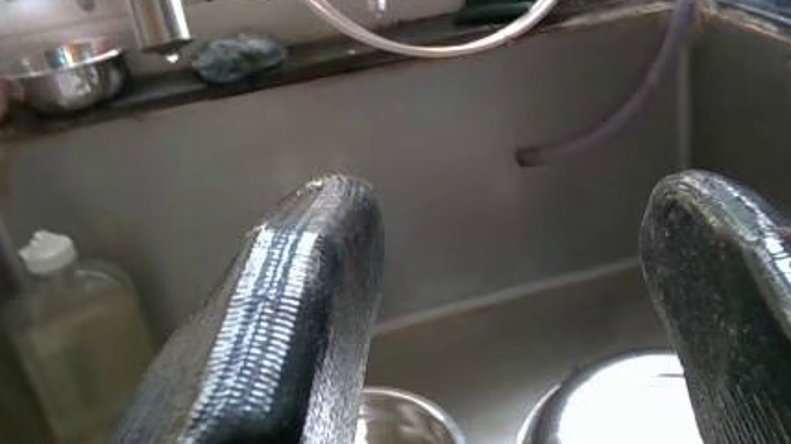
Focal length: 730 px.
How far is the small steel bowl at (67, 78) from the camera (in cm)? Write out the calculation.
Physical size ~ 7.8 cm
Endpoints: (11, 94), (125, 62)
Apparent size = sqrt((125 - 11)**2 + (94 - 62)**2) = 118 px
Distance = focal length * physical size / apparent size = 730 * 7.8 / 118 = 48.3 cm
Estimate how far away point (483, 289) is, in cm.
60.8
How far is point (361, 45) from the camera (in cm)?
53.0
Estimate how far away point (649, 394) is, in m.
0.473
